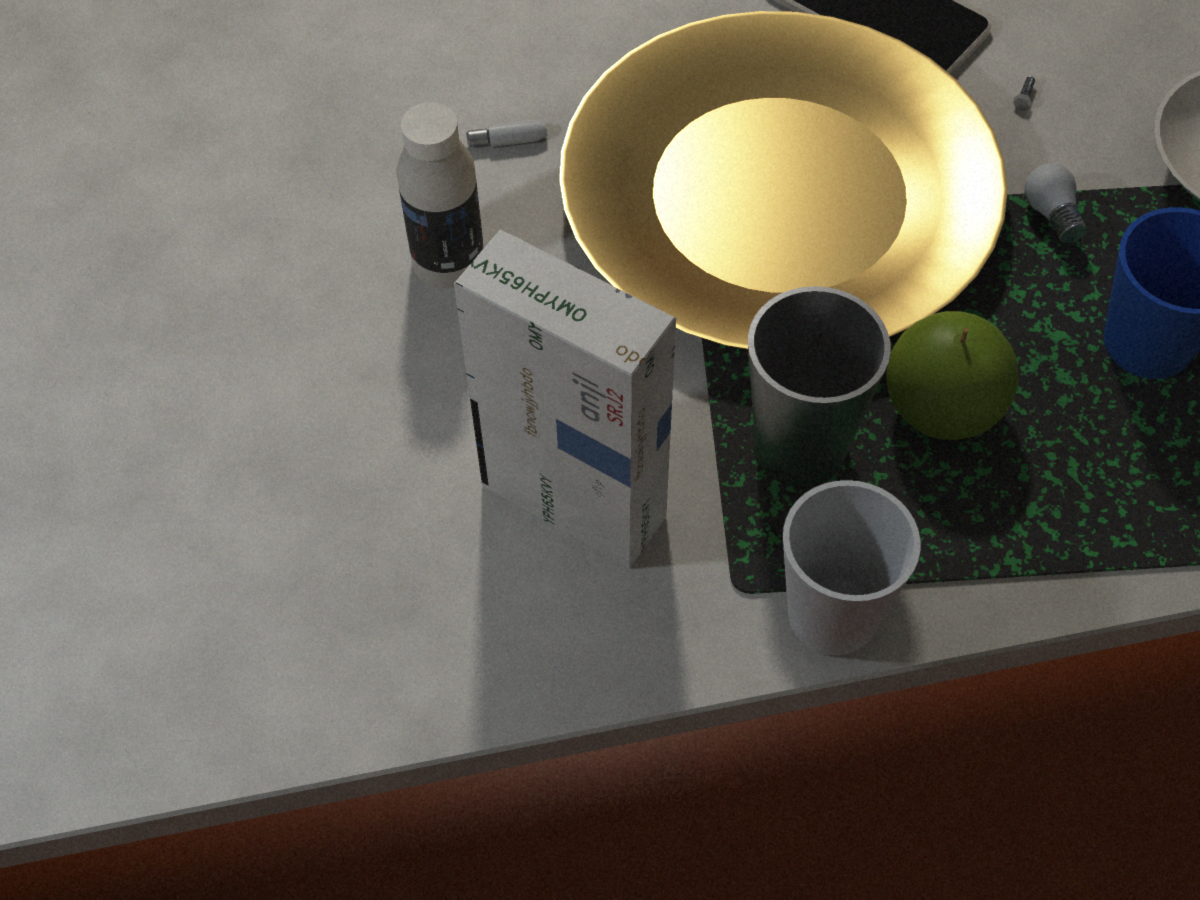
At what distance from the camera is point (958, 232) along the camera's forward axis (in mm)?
964

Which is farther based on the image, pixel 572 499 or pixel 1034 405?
pixel 1034 405

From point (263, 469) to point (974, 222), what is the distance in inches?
17.01

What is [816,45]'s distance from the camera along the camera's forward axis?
3.419ft

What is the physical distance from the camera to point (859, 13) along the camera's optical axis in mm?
1072

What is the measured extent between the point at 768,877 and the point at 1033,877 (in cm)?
24.0

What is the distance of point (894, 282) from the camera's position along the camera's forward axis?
95.2 centimetres

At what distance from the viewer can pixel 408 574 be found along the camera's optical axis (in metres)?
0.87

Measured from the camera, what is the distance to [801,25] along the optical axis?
1.04 m

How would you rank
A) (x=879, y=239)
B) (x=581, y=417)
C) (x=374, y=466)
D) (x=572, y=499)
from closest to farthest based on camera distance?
(x=581, y=417)
(x=572, y=499)
(x=374, y=466)
(x=879, y=239)

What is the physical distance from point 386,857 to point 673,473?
750 millimetres

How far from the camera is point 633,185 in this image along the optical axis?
3.265 feet

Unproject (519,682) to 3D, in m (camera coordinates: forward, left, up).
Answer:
(0.838, 0.041, -0.118)

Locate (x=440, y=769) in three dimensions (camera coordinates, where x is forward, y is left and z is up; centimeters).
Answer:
(82.5, 8.0, -16.0)

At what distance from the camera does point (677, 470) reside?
0.90m

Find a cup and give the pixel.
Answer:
(1168,275)

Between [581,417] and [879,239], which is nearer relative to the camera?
[581,417]

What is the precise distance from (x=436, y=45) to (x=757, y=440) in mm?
373

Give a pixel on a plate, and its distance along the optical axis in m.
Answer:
[782,172], 1.004 m
